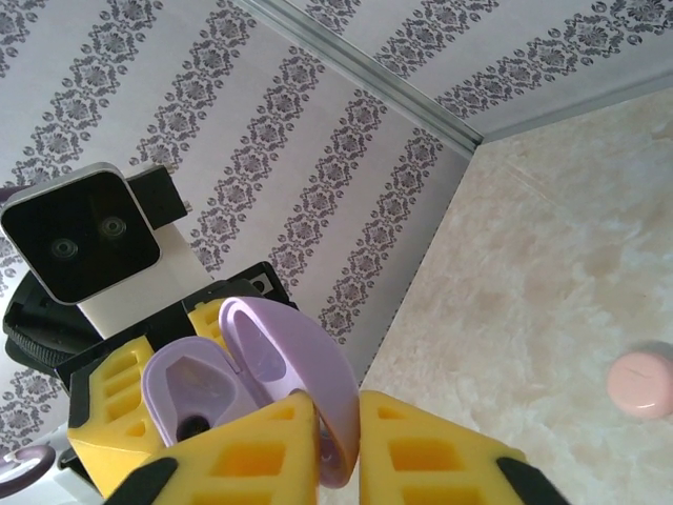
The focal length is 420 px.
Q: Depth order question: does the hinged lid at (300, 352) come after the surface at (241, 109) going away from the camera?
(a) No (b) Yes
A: (a)
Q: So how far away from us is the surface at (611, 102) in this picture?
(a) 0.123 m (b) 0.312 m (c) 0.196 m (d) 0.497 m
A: (d)
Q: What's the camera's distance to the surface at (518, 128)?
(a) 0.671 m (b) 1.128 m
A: (a)
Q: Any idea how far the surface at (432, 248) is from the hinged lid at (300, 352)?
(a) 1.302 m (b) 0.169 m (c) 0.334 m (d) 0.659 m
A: (d)
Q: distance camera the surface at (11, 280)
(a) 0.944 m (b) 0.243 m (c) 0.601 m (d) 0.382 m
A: (c)
